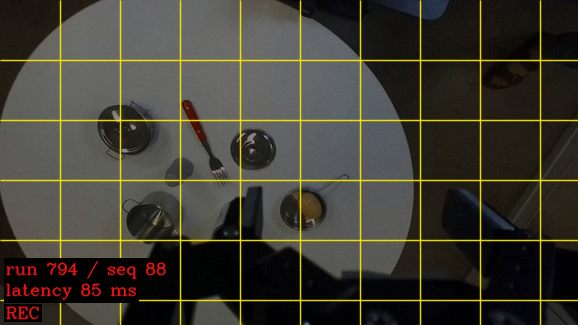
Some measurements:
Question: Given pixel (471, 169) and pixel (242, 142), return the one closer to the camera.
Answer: Pixel (242, 142)

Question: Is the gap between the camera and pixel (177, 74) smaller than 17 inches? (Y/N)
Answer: N

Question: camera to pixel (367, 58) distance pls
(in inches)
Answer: 52 inches

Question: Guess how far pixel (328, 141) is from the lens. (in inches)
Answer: 26 inches

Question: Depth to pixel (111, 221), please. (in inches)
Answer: 29 inches

